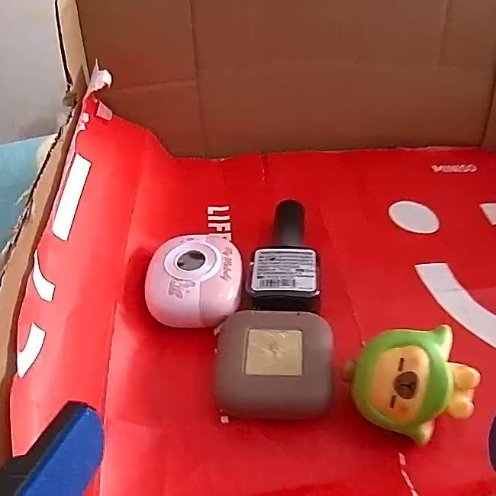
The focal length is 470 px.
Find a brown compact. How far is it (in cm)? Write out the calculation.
Position in the image: (274, 357)
Endpoints: (215, 363), (331, 367)
Span in pixels = √((331 - 215)² + (367 - 363)²) = 116 px
Actual span ≈ 4.7 cm
Distance from the camera = focal length × actual span / span in pixels = 470 × 4.7 / 116 = 19.0 cm
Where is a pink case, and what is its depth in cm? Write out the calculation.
Position in the image: (193, 278)
Endpoints: (145, 281), (241, 281)
Span in pixels = 241 - 145 = 96 px
Actual span ≈ 4.5 cm
Distance from the camera = focal length × actual span / span in pixels = 470 × 4.5 / 96 = 22.0 cm
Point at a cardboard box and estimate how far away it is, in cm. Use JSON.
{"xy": [214, 53], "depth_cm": 26.9}
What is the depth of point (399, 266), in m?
0.254
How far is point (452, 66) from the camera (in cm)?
29.4
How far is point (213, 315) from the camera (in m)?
0.207
